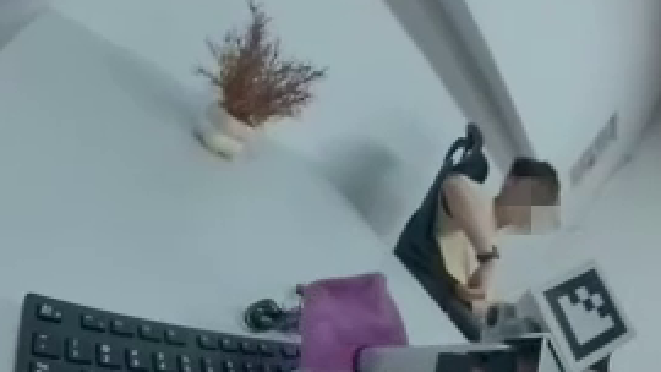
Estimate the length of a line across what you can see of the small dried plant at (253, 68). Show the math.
Actual size ≈ 20.9 cm
Edges: (224, 39), (298, 113)
Size in pixels = √((298 - 224)² + (113 - 39)²) = 105 px
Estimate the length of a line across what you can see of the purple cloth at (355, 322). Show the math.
Actual size ≈ 7.7 cm
Edges: (302, 330), (399, 316)
Size in pixels = √((399 - 302)² + (330 - 316)²) = 98 px
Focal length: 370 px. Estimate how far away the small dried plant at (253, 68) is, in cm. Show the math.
Depth = focal length × actual size / size in pixels = 370 × 20.9 / 105 = 73.6 cm
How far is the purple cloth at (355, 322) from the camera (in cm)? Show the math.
Depth = focal length × actual size / size in pixels = 370 × 7.7 / 98 = 29.1 cm
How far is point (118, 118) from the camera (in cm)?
51.6
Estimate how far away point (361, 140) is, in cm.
136.6
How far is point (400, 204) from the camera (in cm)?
171.5
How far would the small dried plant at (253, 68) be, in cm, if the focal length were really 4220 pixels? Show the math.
Depth = focal length × actual size / size in pixels = 4220 × 20.9 / 105 = 840.0 cm
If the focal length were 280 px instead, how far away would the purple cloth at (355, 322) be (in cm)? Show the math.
Depth = focal length × actual size / size in pixels = 280 × 7.7 / 98 = 22.0 cm
